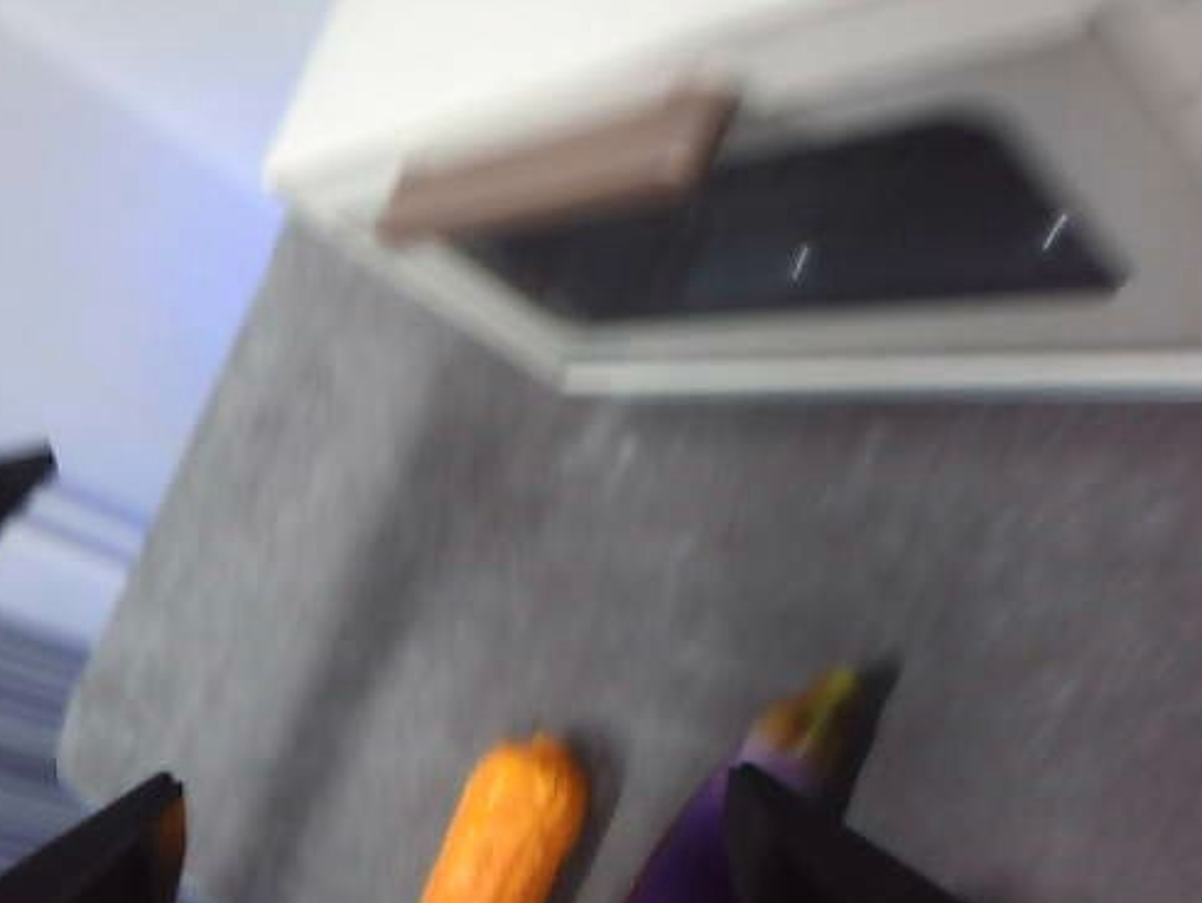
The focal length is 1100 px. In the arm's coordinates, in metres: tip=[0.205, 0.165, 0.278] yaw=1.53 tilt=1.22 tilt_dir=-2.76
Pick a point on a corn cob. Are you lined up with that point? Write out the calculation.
Corn cob: pixel (489, 899)
Spot straight below the gripper: right of the image
Error right in the image: about -0.215 m
Error up in the image: about 0.096 m
Image right, in the arm's axes = (cos(yaw), sin(yaw)) = (cos(1.53), sin(1.53)) = (0.041, 0.999)
Image up, in the arm's axes = (-sin(yaw), cos(yaw)) = (-0.999, 0.041)
Move = error right * image right + error up * image up = -0.215 * (0.041, 0.999) + 0.096 * (-0.999, 0.041) = (-0.105, -0.211) m
New position = tip + move = (0.205, 0.165) + (-0.105, -0.211) = (0.100, -0.046) m
Distance to move = sqrt((-0.105)^2 + (-0.211)^2) = 0.236 m
Lined up (within 0.02 m)? 0.236 >= 0.02, so no
